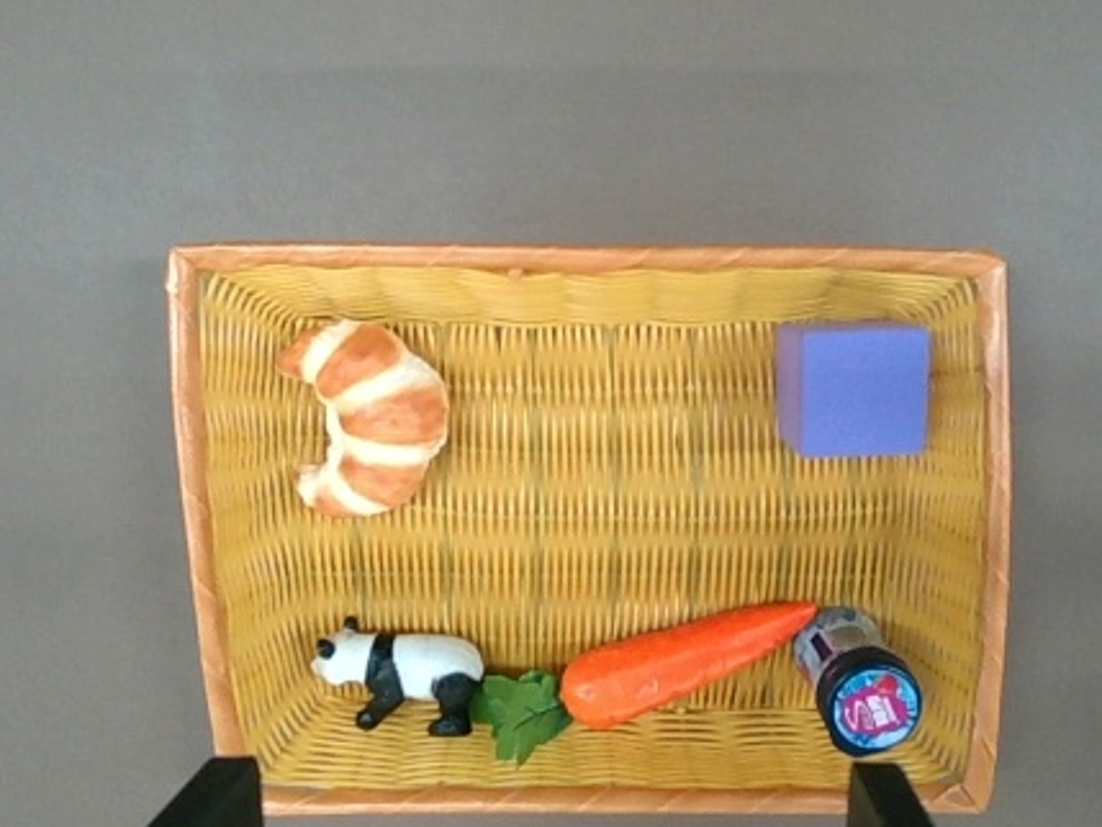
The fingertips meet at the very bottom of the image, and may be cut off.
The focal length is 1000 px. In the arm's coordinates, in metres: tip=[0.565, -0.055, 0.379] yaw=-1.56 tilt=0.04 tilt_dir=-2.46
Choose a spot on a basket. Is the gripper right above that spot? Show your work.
Basket: pixel (617, 491)
Where the gripper would land: (582, 478)
Offset right in the image: about 0.019 m
Offset up in the image: about -0.007 m
Image right, in the arm's axes = (cos(yaw), sin(yaw)) = (cos(-1.56), sin(-1.56)) = (0.011, -1.000)
Image up, in the arm's axes = (-sin(yaw), cos(yaw)) = (1.000, 0.011)
Move = offset right * image right + offset up * image up = 0.019 * (0.011, -1.000) + (-0.007) * (1.000, 0.011) = (-0.007, -0.019) m
New position = tip + move = (0.565, -0.055) + (-0.007, -0.019) = (0.558, -0.074) m
Length of the move = sqrt((-0.007)^2 + (-0.019)^2) = 0.02025 m
Lined up (within 0.02 m)? 0.02025 >= 0.02, so no
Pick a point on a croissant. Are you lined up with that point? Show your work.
Croissant: pixel (384, 396)
Where the gripper would land: (582, 478)
Offset right in the image: about -0.094 m
Offset up in the image: about 0.051 m
Image right, in the arm's axes = (cos(yaw), sin(yaw)) = (cos(-1.56), sin(-1.56)) = (0.011, -1.000)
Image up, in the arm's axes = (-sin(yaw), cos(yaw)) = (1.000, 0.011)
Move = offset right * image right + offset up * image up = -0.094 * (0.011, -1.000) + 0.051 * (1.000, 0.011) = (0.050, 0.095) m
New position = tip + move = (0.565, -0.055) + (0.050, 0.095) = (0.615, 0.040) m
Length of the move = sqrt(0.050^2 + 0.095^2) = 0.107 m
Lined up (within 0.02 m)? 0.107 >= 0.02, so no
